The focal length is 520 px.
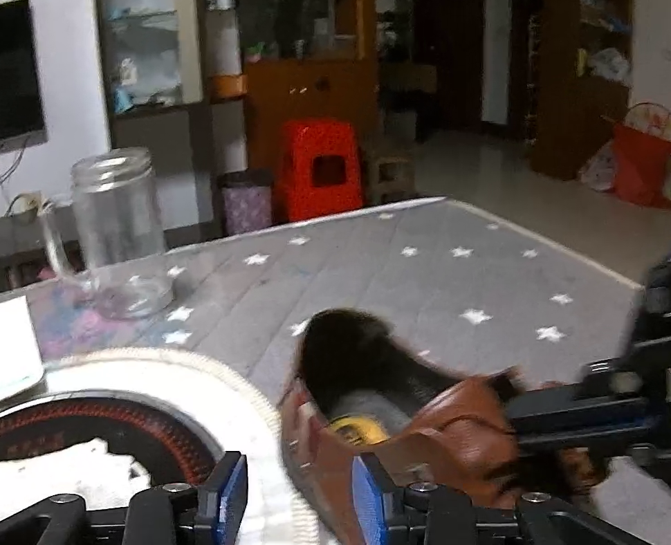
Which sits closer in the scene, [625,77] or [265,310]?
[265,310]

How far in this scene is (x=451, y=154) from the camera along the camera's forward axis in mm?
4097

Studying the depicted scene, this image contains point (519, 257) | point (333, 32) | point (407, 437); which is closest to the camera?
point (407, 437)

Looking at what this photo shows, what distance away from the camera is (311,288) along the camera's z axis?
1.626 feet

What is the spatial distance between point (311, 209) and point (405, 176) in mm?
564

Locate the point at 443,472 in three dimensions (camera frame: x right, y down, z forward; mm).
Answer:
(41, 72, 176)

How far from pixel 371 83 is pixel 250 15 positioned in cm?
70.7

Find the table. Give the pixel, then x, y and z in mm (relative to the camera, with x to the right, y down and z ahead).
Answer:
(441, 274), at (109, 0, 525)

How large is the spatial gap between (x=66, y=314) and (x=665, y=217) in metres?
3.612

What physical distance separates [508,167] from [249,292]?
144.96 inches

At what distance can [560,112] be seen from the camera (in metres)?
3.349

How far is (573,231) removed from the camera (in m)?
2.629

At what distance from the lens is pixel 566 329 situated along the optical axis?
42.9cm

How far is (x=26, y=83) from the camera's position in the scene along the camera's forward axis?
1789 mm

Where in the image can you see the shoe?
(414, 412)

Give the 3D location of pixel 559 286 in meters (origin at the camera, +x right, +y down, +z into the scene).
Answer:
(0.235, 0.009, 0.504)

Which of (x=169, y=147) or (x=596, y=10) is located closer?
(x=169, y=147)

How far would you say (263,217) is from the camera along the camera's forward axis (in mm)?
2206

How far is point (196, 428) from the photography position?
31.3 centimetres
